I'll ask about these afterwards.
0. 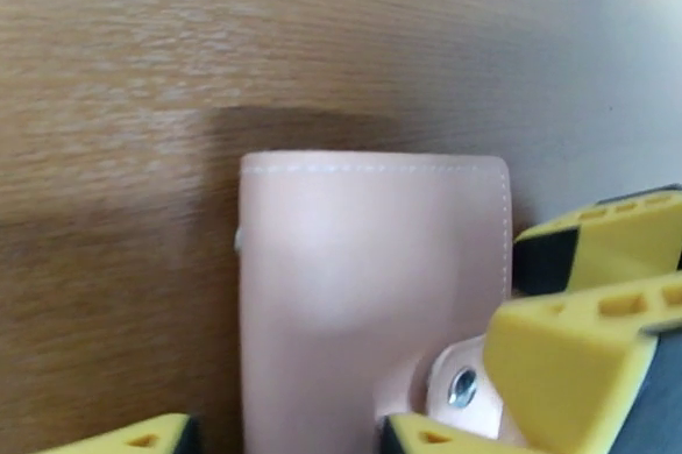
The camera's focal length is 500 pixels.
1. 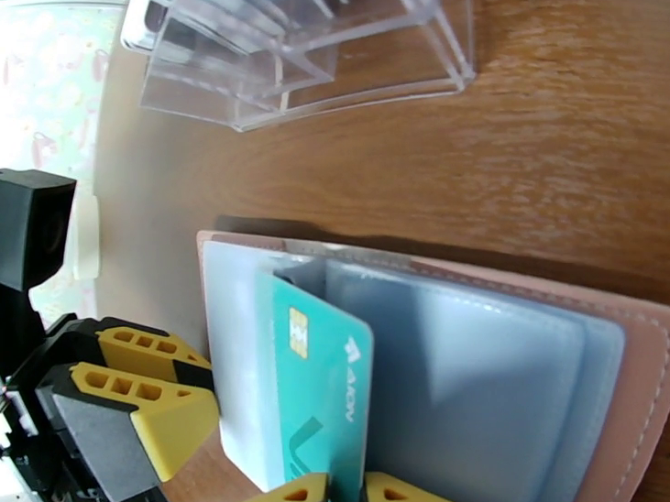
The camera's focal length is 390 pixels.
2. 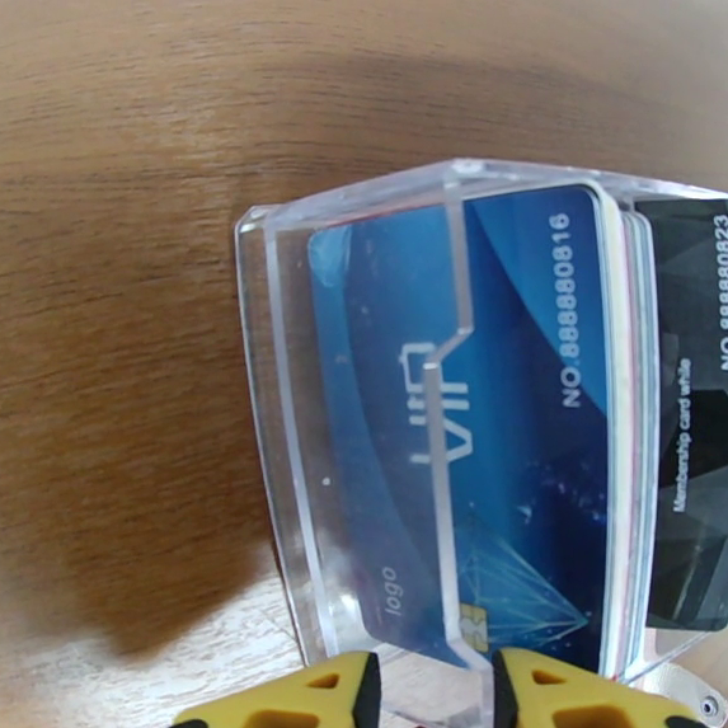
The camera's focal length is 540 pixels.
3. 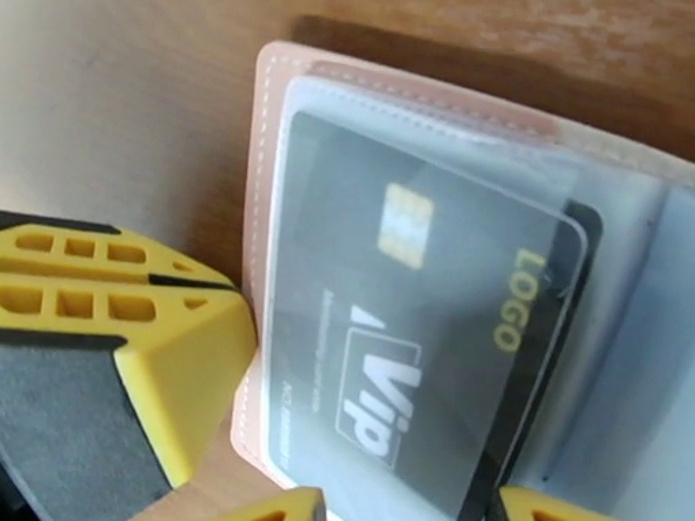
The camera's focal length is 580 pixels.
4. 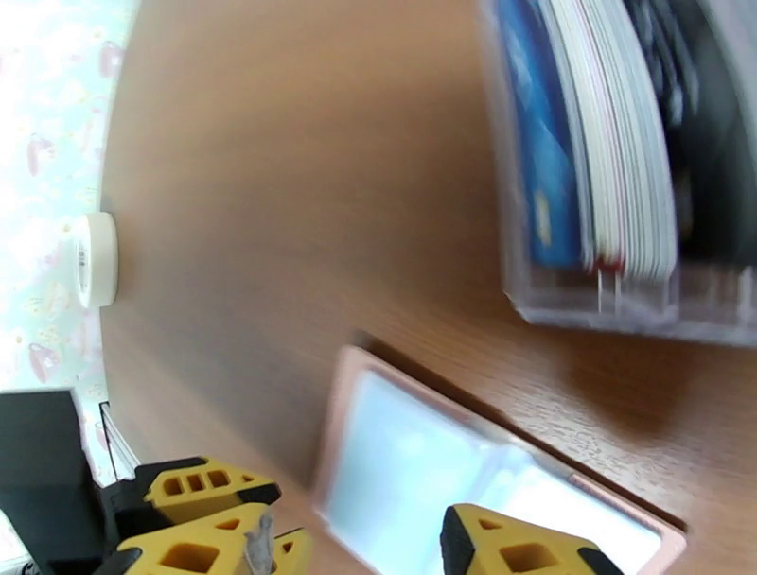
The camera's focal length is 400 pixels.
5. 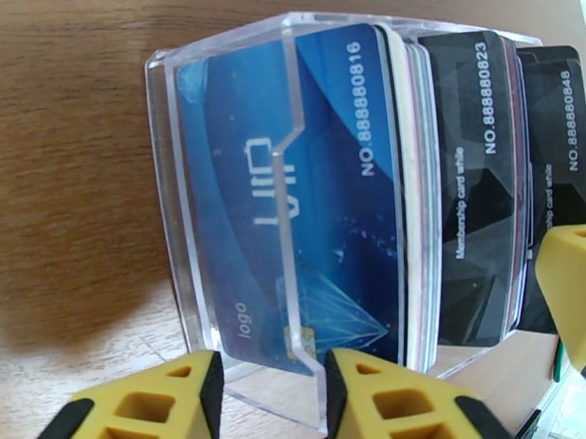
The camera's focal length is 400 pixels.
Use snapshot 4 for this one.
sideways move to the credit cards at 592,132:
3.6 cm to the right
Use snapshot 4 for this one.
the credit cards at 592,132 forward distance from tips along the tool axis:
0.7 cm
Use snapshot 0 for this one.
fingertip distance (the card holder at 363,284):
3.1 cm
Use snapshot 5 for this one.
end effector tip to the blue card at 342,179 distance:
4.9 cm
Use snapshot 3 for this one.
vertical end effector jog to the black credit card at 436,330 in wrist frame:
2.6 cm up
